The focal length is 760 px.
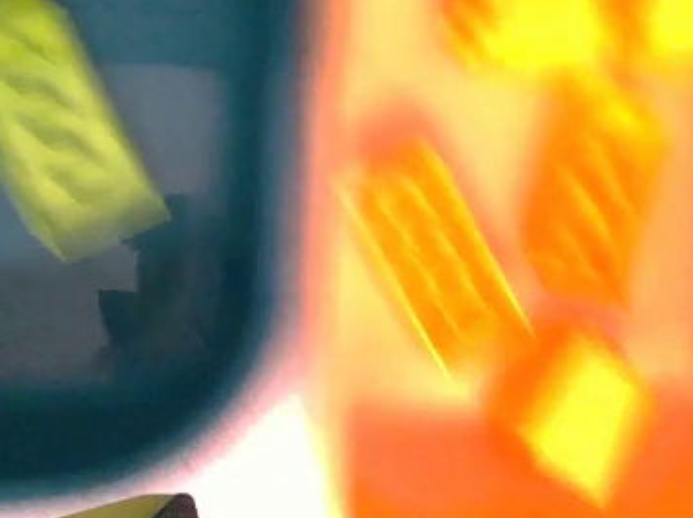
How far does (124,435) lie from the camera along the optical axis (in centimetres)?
19.8

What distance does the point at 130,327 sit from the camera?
0.764 ft

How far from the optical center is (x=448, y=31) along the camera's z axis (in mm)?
244

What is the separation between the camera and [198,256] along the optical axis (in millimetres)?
235

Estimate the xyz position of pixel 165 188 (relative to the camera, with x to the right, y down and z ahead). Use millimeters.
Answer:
(-53, -21, 233)

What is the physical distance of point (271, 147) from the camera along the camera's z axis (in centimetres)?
20.4

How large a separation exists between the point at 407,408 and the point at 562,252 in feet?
0.238

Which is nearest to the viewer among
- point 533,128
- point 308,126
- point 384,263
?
point 308,126

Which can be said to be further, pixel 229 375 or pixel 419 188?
pixel 419 188

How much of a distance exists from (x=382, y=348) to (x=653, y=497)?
0.113 meters

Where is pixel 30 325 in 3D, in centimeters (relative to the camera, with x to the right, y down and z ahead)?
(-9.0, 1.9, 22.8)

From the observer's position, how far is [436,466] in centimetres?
25.2

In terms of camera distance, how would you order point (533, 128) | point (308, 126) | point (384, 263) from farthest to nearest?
point (533, 128), point (384, 263), point (308, 126)

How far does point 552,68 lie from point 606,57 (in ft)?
0.083

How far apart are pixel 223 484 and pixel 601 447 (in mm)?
120

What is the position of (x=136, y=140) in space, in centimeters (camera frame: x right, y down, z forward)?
(-6.1, -3.5, 23.1)

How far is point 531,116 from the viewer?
25.4cm

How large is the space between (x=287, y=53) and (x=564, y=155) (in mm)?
100

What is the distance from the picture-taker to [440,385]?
9.91 inches

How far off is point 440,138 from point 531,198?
38 mm

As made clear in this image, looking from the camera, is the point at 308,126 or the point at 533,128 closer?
the point at 308,126

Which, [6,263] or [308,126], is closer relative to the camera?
[308,126]

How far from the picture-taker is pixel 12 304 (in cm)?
22.7
